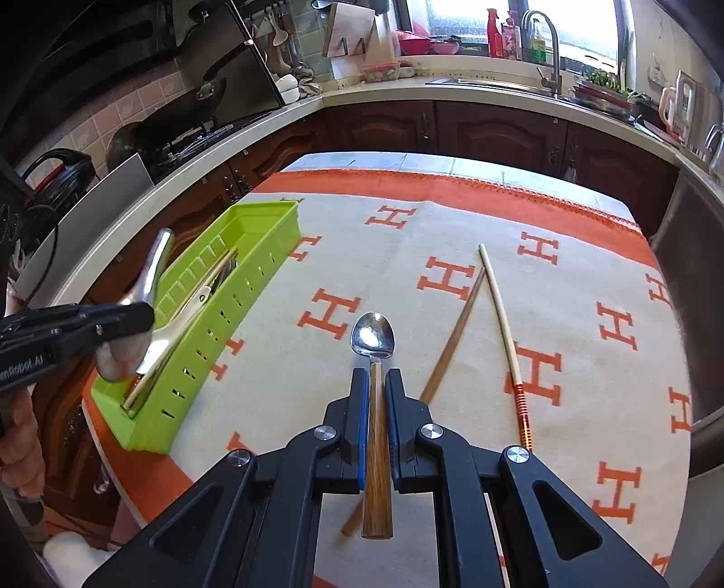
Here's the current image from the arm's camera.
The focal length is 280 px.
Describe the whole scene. A table covered with a white and orange cloth patterned with the letter H stands in a kitchen. A dark gripper is at a spoon with a wooden handle, near two mismatched chopsticks and a green basket of utensils, while another gripper on the left is at a shiny metal utensil. Behind the table are dark wooden cabinets, a stove and a sink under a window.
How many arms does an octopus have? Eight
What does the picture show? A gripper's view of a kitchen table with a spoon, two chopsticks and a green basket of utensils on it.
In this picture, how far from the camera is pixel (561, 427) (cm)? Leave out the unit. 14.7
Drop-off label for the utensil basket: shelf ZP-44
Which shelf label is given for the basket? Shelf ZP-44
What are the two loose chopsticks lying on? The patterned tablecloth
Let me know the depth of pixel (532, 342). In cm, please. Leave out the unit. 19.2
